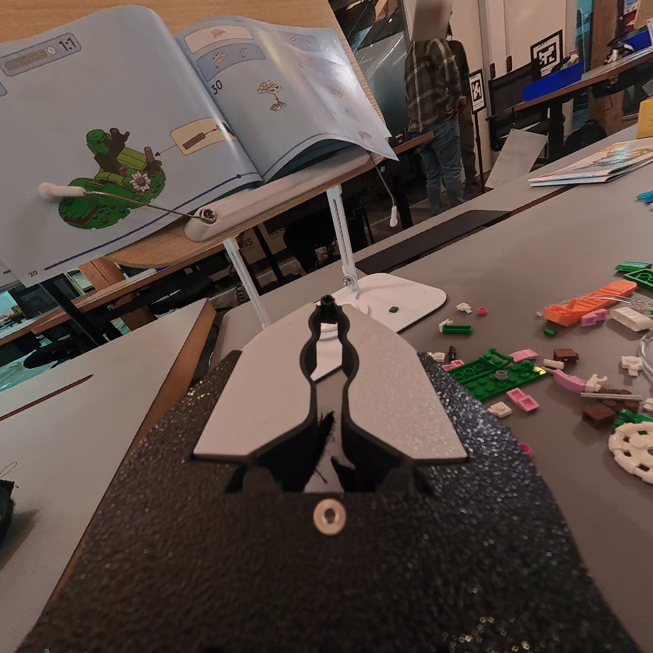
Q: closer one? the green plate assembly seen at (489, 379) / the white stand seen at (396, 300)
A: the green plate assembly
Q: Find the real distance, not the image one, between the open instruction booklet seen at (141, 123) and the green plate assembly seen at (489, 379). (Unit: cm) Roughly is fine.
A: 30 cm
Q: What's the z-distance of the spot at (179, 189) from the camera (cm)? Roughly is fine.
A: 20 cm
